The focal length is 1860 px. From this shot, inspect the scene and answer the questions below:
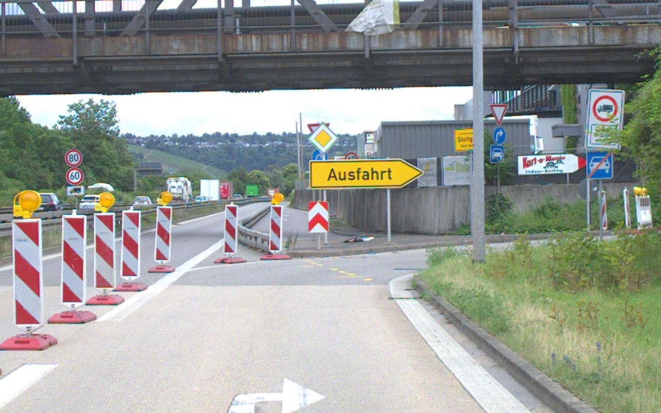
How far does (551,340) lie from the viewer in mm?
16560

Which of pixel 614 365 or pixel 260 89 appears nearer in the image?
pixel 614 365

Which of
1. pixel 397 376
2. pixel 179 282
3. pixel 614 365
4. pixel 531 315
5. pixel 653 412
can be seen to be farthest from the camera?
pixel 179 282

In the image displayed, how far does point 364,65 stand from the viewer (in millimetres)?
65635

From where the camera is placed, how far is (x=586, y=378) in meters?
14.0

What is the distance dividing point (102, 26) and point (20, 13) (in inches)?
244

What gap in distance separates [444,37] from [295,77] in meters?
5.96

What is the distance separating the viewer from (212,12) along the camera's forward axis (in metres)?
68.8

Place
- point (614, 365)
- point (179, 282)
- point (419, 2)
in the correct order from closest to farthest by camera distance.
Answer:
1. point (614, 365)
2. point (179, 282)
3. point (419, 2)

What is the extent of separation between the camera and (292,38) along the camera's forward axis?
63.2 metres

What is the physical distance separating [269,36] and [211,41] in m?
2.01

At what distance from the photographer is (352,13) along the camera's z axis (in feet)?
225

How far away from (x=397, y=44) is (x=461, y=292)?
38.2m

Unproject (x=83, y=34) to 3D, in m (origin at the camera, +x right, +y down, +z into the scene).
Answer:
(-9.38, -6.48, 70.42)

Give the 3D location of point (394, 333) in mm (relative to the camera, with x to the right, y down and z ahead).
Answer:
(695, 1378, 20256)

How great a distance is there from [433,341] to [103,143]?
45.1 m

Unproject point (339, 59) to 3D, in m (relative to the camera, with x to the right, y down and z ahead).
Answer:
(0.32, -5.06, 64.71)

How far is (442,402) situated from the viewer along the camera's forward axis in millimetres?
13785

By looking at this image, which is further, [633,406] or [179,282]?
[179,282]

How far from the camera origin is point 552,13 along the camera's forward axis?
68.4 metres

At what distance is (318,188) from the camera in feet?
150

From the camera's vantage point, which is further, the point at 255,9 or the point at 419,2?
the point at 255,9

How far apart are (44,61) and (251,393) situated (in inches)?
2061
